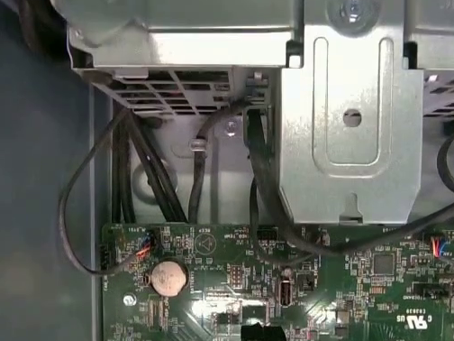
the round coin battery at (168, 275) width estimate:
2 cm
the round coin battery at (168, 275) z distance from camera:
20 cm
